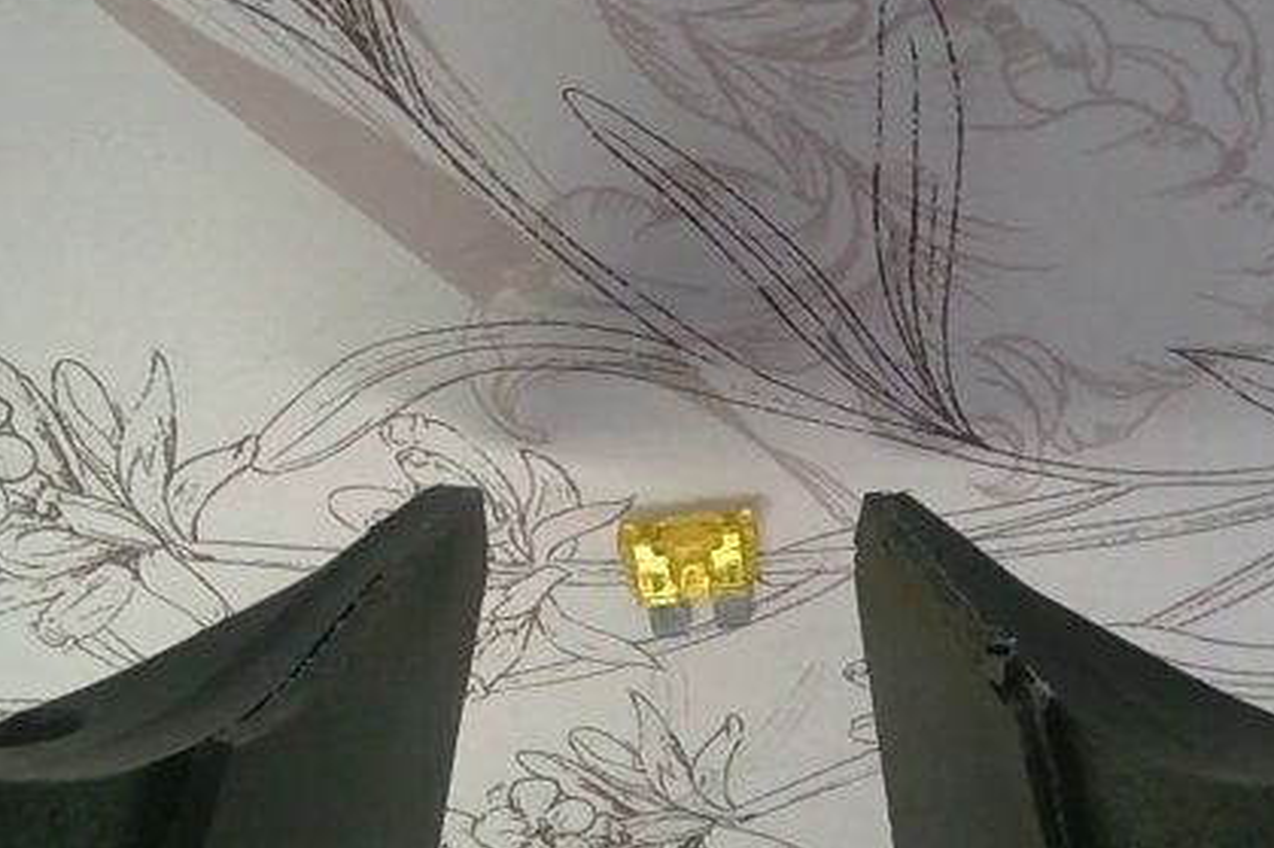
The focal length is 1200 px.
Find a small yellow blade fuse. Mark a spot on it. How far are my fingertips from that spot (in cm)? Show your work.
Where the fingertips would meet: pixel (642, 516), depth ≈ 14.9 cm
Small yellow blade fuse: pixel (694, 554), depth ≈ 16.7 cm
Forward = object depth - fingertip depth = 16.7 - 14.9 = 1.8 cm
Right of the fingertips ≈ 0.7 cm
Down from the fingertips ≈ 0.8 cm
Straight-line distance = √(forward² + right² + down²) = √(1.8² + 0.7² + 0.8²) = 2.1 cm
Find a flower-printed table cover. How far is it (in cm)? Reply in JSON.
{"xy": [1053, 89], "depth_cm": 14.5}
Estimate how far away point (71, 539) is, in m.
0.17
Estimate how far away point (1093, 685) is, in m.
0.09
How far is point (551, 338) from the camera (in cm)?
15.6
